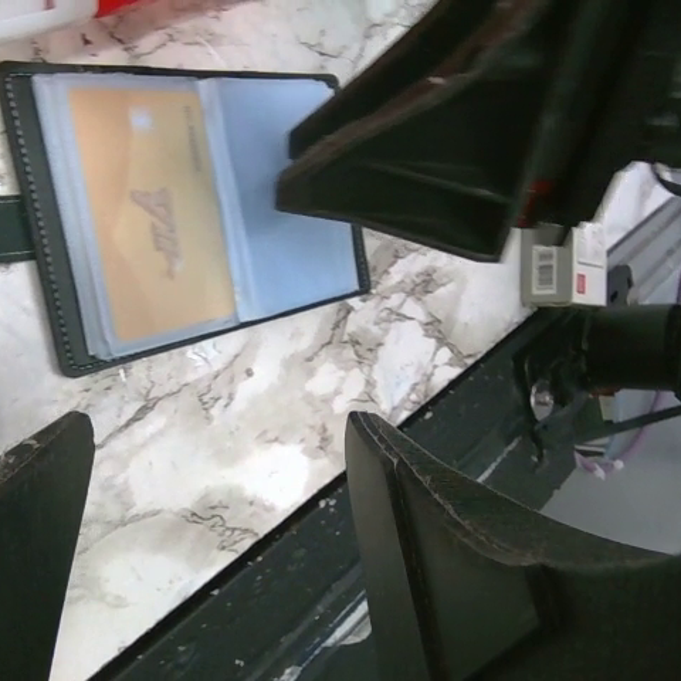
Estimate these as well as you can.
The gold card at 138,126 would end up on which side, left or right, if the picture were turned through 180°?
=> right
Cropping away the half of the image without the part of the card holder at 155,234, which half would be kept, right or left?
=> left
